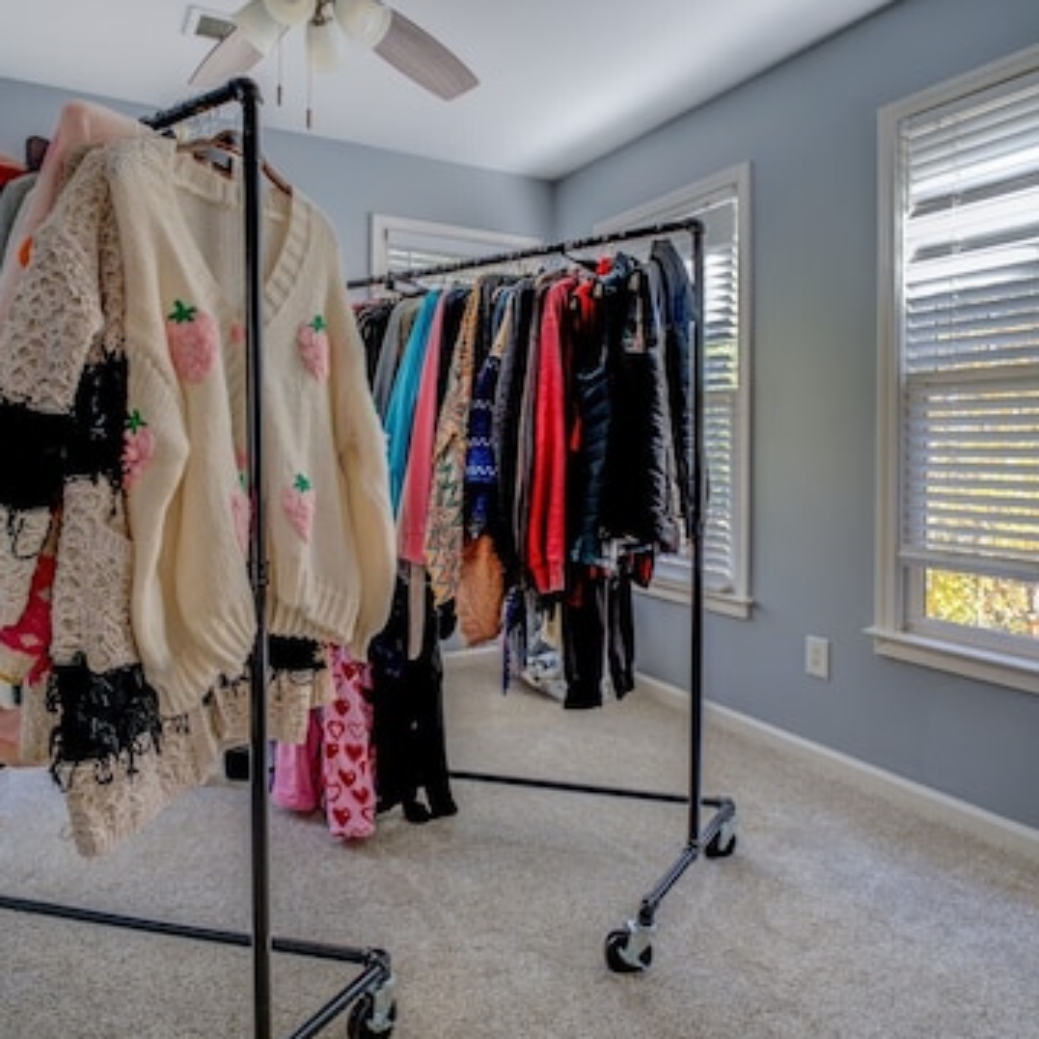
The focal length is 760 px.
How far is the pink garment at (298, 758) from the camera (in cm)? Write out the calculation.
Endpoints: (312, 710), (312, 816)
Real size ≈ 31.3 cm
Apparent size = 816 - 710 = 106 px
Distance from the camera = focal length × real size / apparent size = 760 × 31.3 / 106 = 224.4 cm
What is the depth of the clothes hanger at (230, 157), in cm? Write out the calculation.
Endpoints: (182, 140), (294, 193)
Real size ≈ 20.2 cm
Apparent size = √((294 - 182)² + (193 - 140)²) = 124 px
Distance from the camera = focal length × real size / apparent size = 760 × 20.2 / 124 = 123.8 cm
